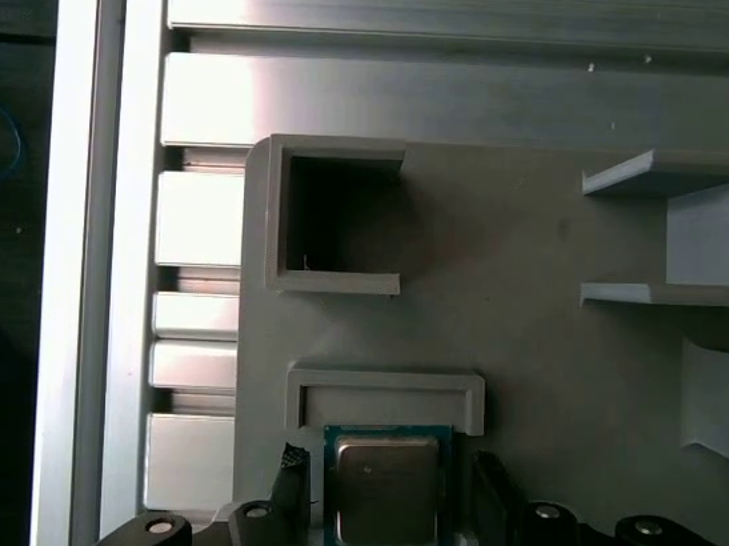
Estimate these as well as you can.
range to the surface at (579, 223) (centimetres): 16.8
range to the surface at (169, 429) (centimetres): 17.3
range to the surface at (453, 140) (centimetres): 17.3
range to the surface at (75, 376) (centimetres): 17.2
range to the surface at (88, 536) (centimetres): 17.4
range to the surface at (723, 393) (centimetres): 15.2
